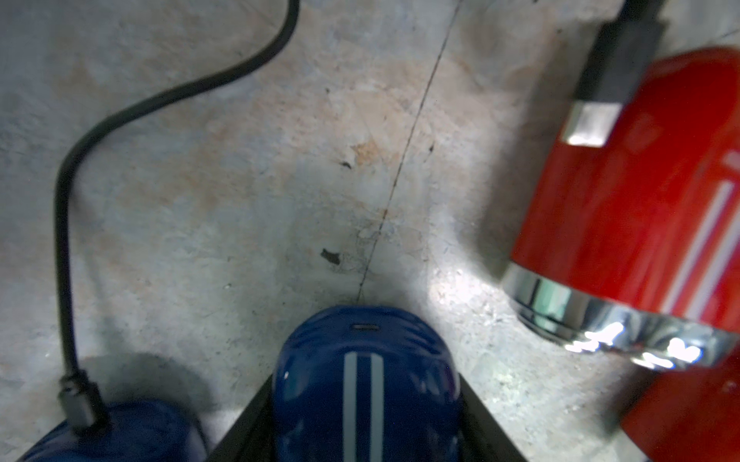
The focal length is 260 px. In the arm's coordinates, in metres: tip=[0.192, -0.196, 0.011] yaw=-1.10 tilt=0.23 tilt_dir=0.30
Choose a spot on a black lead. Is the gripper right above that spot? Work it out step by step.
Black lead: at (63, 240)
Spot straight below the gripper: (365, 372)
Offset right in the image ≈ -0.094 m
Offset up in the image ≈ 0.052 m
Image right, in the arm's axes = (cos(yaw), sin(yaw)) = (cos(-1.10), sin(-1.10)) = (0.454, -0.891)
Image up, in the arm's axes = (-sin(yaw), cos(yaw)) = (0.891, 0.454)
Move = offset right * image right + offset up * image up = -0.094 * (0.454, -0.891) + 0.052 * (0.891, 0.454) = (0.004, 0.107) m
Target = tip + move = (0.192, -0.196) + (0.004, 0.107) = (0.196, -0.089) m
Distance to move = sqrt(0.004^2 + 0.107^2) = 0.107 m
Lined up (within 0.02 m)? 0.107 >= 0.02, so no
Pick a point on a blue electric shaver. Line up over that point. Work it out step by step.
Blue electric shaver: at (362, 351)
Spot straight below the gripper: (365, 372)
Offset right in the image ≈ -0.002 m
Offset up in the image ≈ 0.029 m
Image right, in the arm's axes = (cos(yaw), sin(yaw)) = (cos(-1.10), sin(-1.10)) = (0.454, -0.891)
Image up, in the arm's axes = (-sin(yaw), cos(yaw)) = (0.891, 0.454)
Move = offset right * image right + offset up * image up = -0.002 * (0.454, -0.891) + 0.029 * (0.891, 0.454) = (0.025, 0.015) m
Target = tip + move = (0.192, -0.196) + (0.025, 0.015) = (0.217, -0.181) m
Distance to move = sqrt(0.025^2 + 0.015^2) = 0.029 m
Lined up before moving (within 0.02 m)? 0.029 >= 0.02, so no
